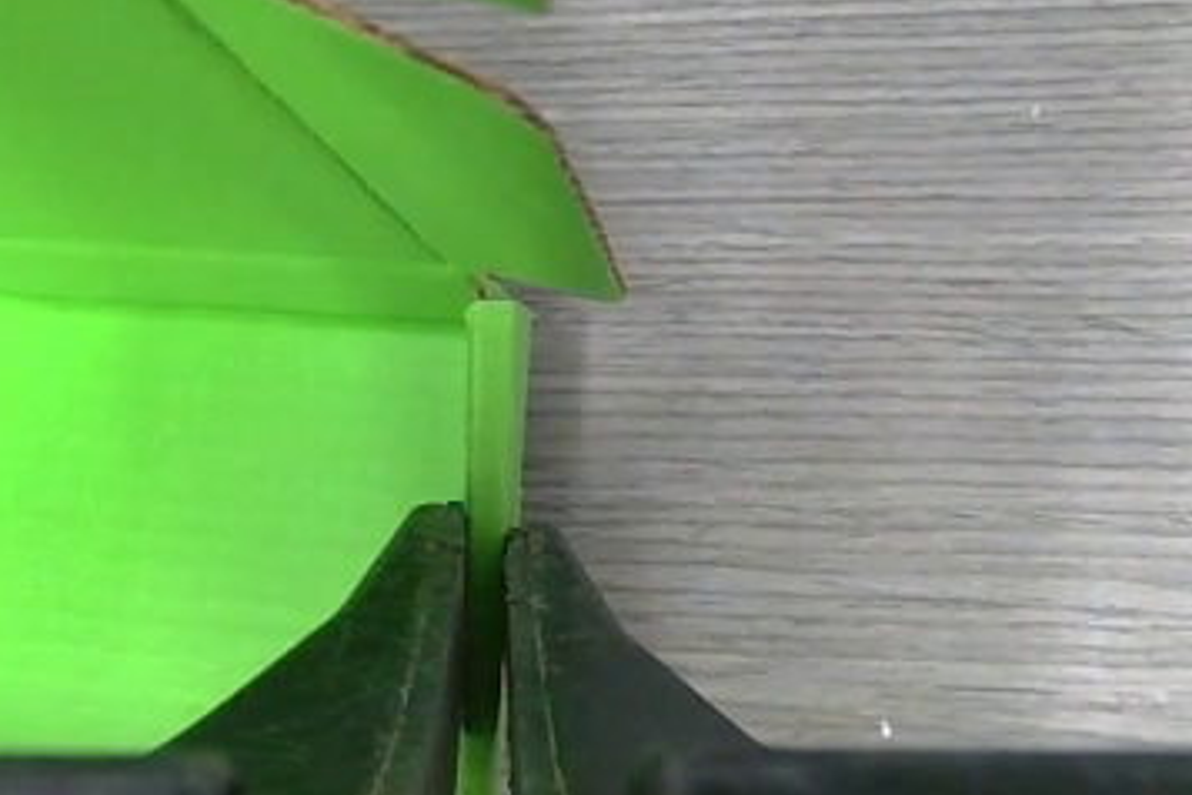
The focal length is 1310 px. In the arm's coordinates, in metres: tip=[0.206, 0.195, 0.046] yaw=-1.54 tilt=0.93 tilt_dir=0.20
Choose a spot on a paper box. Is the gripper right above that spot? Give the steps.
Paper box: pixel (8, 308)
Where the gripper would land: (481, 550)
Gap right in the image ≈ -0.072 m
Gap up in the image ≈ 0.030 m
Image right, in the arm's axes = (cos(yaw), sin(yaw)) = (cos(-1.54), sin(-1.54)) = (0.031, -1.000)
Image up, in the arm's axes = (-sin(yaw), cos(yaw)) = (1.000, 0.031)
Move = gap right · image right + gap up · image up = -0.072 · (0.031, -1.000) + 0.030 · (1.000, 0.031) = (0.028, 0.073) m
Goal = tip + move = (0.206, 0.195) + (0.028, 0.073) = (0.234, 0.268) m
Distance to move = √(0.028² + 0.073²) = 0.078 m
Lined up (within 0.02 m)? 0.078 ≥ 0.02, so no
